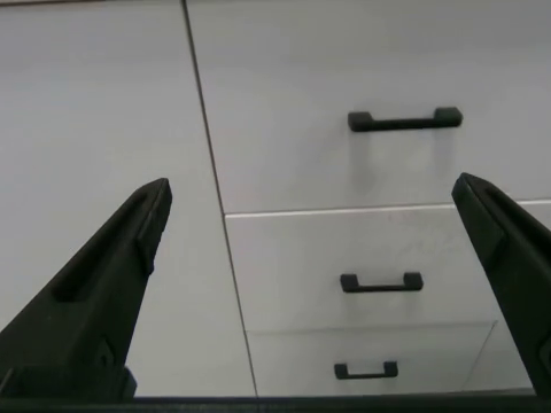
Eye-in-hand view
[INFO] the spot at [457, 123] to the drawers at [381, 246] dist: 166 mm.
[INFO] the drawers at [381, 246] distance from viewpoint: 433 mm.
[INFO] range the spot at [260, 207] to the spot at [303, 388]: 399 mm.
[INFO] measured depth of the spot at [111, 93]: 320 mm.
